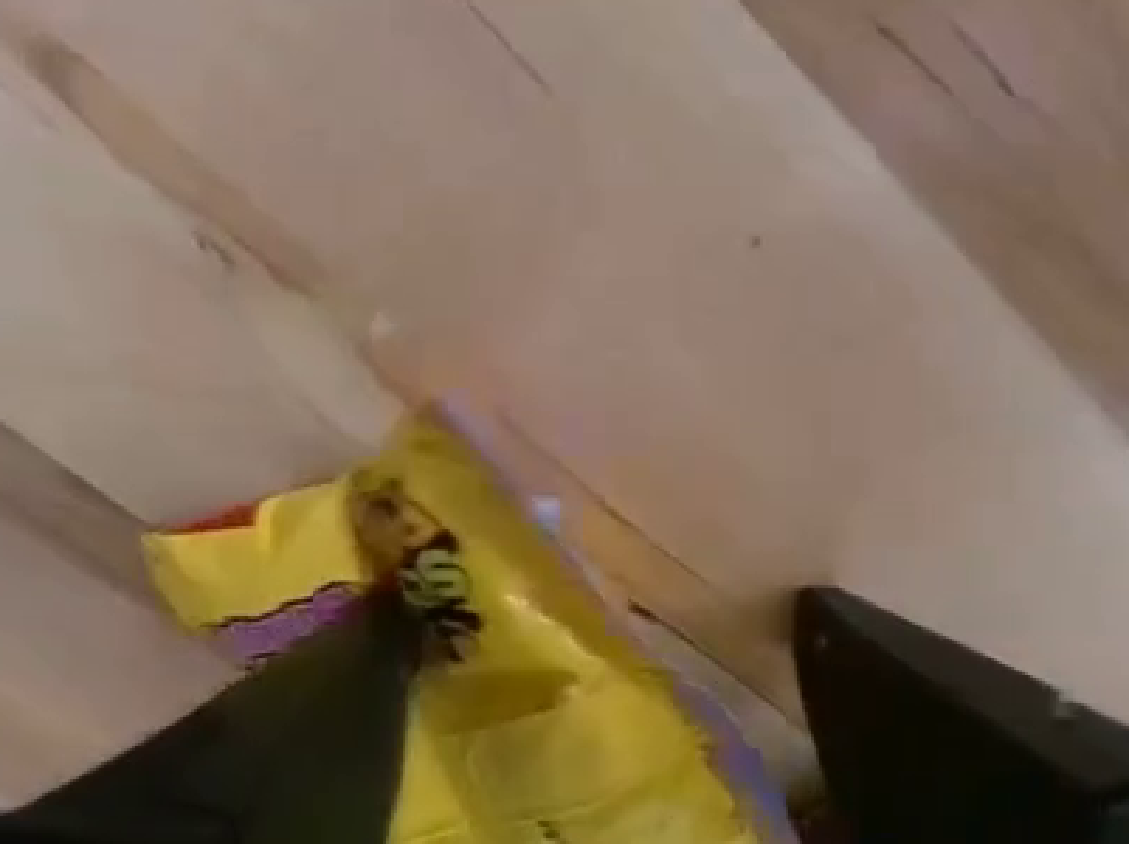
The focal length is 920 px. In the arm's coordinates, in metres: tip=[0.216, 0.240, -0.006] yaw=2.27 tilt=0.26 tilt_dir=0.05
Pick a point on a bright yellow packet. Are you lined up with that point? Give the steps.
Bright yellow packet: at (516, 735)
Spot straight below the gripper: (621, 622)
Offset right in the picture ≈ -0.009 m
Offset up in the picture ≈ -0.001 m
Picture right, in the arm's axes = (cos(yaw), sin(yaw)) = (cos(2.27), sin(2.27)) = (-0.644, 0.765)
Picture up, in the arm's axes = (-sin(yaw), cos(yaw)) = (-0.765, -0.644)
Move = offset right · picture right + offset up · picture up = -0.009 · (-0.644, 0.765) + (-0.001) · (-0.765, -0.644) = (0.007, -0.006) m
Goal = tip + move = (0.216, 0.240) + (0.007, -0.006) = (0.223, 0.234) m
Distance to move = √(0.007² + (-0.006)²) = 0.009 m
Lined up (within 0.02 m)? 0.009 < 0.02, so yes
